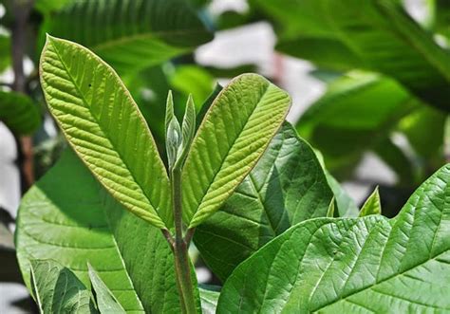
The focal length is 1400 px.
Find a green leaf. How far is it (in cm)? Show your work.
Pixel: (106, 129)
Endpoints: (47, 38), (167, 226)
Span in pixels = sqrt((167 - 47)**2 + (226 - 38)**2) = 223 px
Physical span ~ 7.5 cm
Distance = focal length * physical span / span in pixels = 1400 * 7.5 / 223 = 47.1 cm
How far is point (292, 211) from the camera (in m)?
0.54
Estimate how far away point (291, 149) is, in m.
0.55
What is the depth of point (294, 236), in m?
0.48
